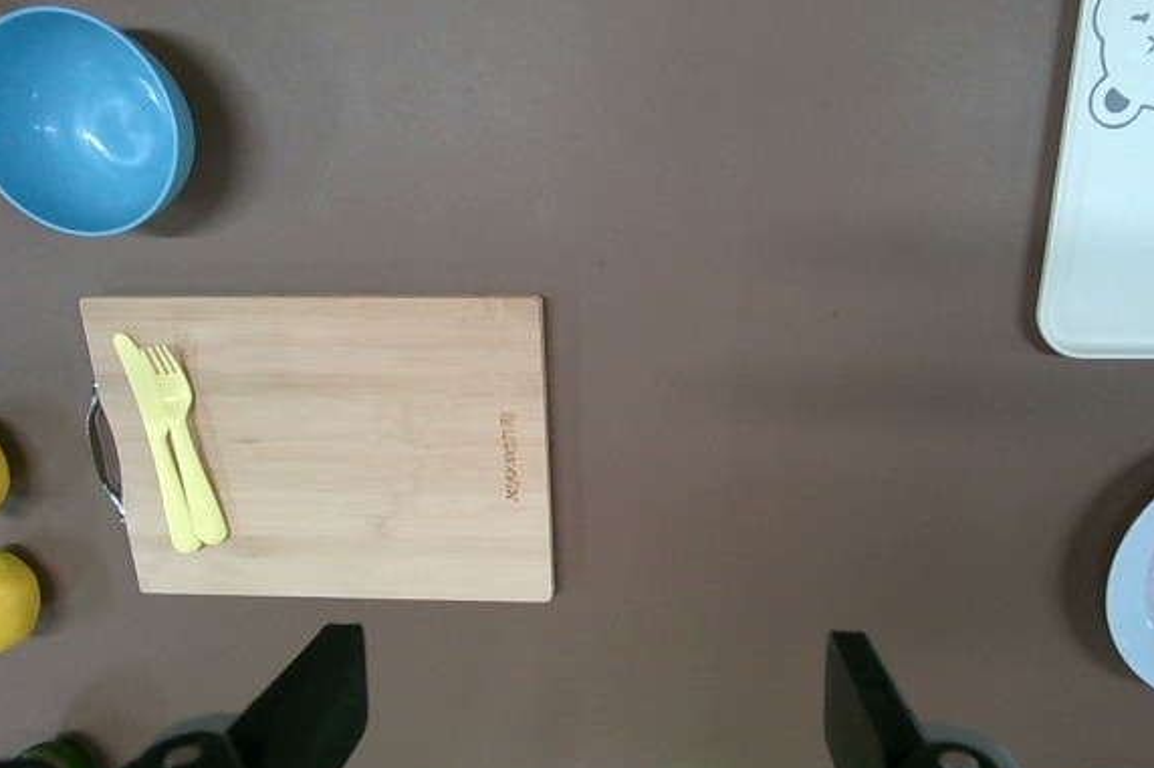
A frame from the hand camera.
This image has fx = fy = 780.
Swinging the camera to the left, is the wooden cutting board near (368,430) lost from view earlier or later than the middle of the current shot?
later

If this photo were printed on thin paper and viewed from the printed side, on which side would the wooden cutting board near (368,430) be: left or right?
left

